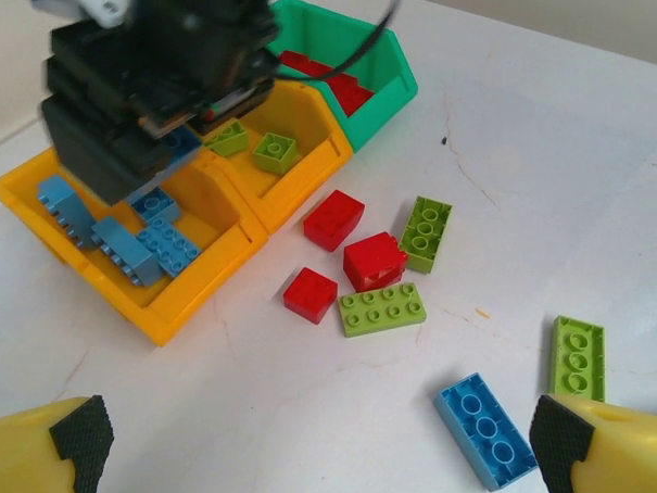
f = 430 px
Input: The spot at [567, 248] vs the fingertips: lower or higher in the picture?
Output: higher
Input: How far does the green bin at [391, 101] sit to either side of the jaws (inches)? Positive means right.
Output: +3.1
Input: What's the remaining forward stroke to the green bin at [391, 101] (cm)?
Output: 39.0
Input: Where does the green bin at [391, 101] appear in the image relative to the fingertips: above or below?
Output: above
